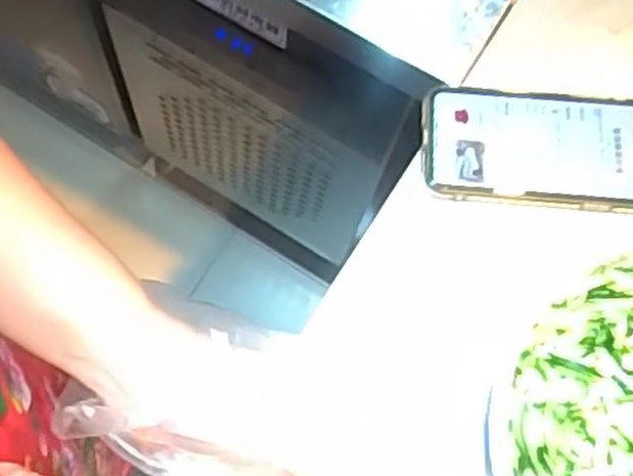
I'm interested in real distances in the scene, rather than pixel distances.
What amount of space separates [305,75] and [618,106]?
24.1 centimetres

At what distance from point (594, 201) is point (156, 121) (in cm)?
65.6

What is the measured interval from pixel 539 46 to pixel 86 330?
0.389 m

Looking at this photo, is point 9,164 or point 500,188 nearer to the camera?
point 9,164

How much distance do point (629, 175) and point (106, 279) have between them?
35.7 cm

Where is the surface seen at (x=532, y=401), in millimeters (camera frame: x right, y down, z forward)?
(113, 86, 454)

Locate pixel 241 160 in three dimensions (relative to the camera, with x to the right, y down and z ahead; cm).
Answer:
(-9.1, -9.5, 99.1)

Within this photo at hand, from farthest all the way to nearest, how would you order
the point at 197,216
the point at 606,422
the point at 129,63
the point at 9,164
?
1. the point at 197,216
2. the point at 129,63
3. the point at 606,422
4. the point at 9,164

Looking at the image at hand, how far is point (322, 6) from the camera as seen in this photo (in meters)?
0.568

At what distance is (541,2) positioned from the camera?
1.957 feet

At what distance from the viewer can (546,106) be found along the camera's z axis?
1.841 feet

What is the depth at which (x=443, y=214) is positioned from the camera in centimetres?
53.5

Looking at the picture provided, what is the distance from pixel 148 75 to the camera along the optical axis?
3.010 ft

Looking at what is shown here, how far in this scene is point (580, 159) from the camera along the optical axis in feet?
1.808

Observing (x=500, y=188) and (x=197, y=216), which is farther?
(x=197, y=216)

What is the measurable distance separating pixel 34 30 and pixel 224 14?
1.340 ft

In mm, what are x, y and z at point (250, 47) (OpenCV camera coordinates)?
(-57, -165, 699)

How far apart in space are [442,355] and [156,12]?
0.440 meters

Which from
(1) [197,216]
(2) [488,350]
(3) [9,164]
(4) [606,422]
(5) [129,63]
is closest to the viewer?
(3) [9,164]

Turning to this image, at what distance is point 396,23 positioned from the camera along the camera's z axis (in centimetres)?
56.5

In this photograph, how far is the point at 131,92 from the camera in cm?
102.5

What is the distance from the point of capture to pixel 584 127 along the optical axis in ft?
1.827
